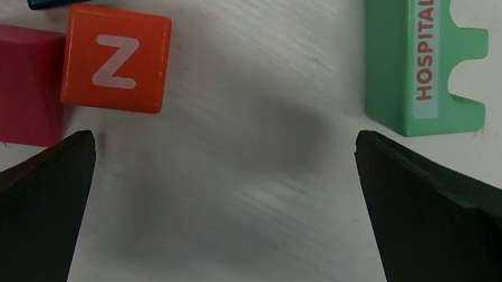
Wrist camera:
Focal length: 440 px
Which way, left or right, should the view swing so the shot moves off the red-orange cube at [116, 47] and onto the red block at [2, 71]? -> Left
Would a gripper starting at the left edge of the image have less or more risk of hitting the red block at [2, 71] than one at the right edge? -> More
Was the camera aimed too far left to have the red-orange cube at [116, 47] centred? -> No
